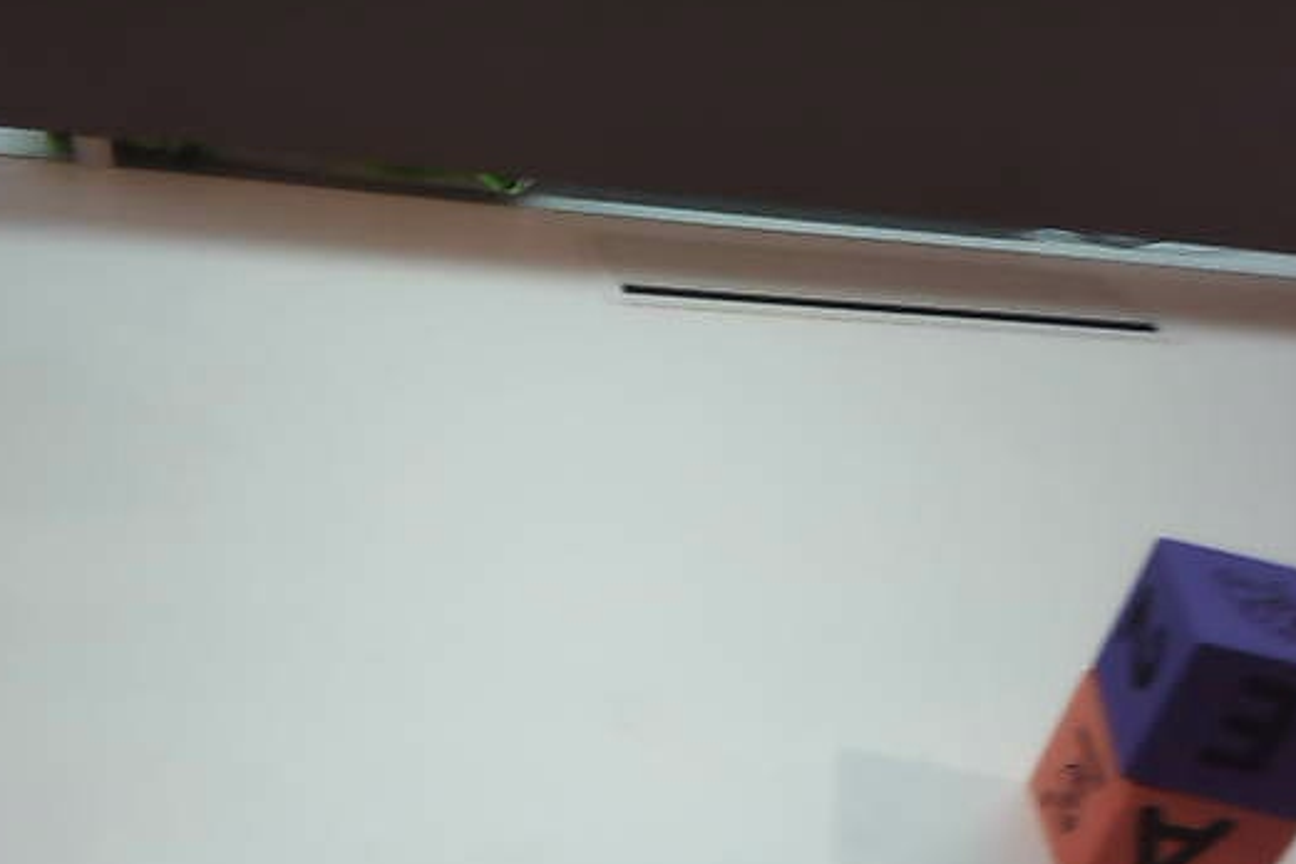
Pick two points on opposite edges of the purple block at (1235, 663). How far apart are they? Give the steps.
Actual size ≈ 6.7 cm
Endpoints: (1205, 796), (1259, 561)
Size in pixels = √((1259 - 1205)² + (796 - 561)²) = 241 px
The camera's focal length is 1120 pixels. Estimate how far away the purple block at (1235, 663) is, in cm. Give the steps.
Depth = focal length · actual size / size in pixels = 1120 · 6.7 / 241 = 31.1 cm
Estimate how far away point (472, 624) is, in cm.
40.3
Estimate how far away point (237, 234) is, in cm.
65.2
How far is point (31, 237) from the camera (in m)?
0.607
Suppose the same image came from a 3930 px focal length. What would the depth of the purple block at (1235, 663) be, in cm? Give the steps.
Depth = focal length · actual size / size in pixels = 3930 · 6.7 / 241 = 109.3 cm
